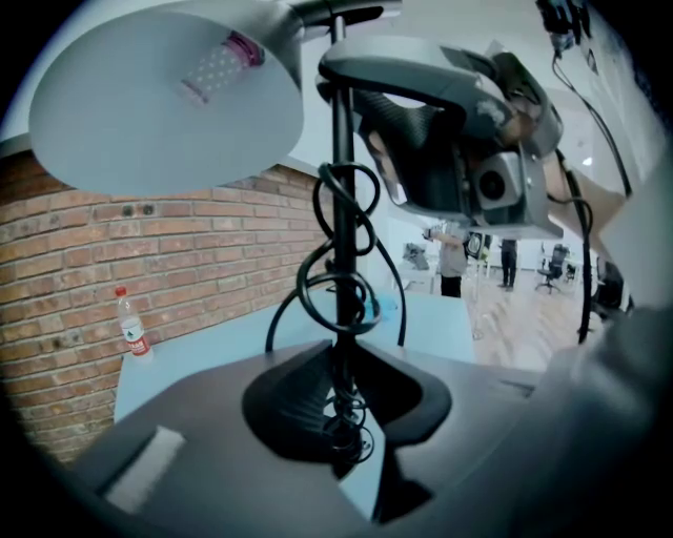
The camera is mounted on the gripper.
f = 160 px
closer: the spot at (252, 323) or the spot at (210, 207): spot at (210, 207)
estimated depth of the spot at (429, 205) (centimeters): 9.5
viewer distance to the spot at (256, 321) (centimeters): 57.9
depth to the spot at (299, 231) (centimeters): 82.4
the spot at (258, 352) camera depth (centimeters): 40.5
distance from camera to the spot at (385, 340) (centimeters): 45.6
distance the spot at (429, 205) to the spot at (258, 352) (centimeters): 52.4
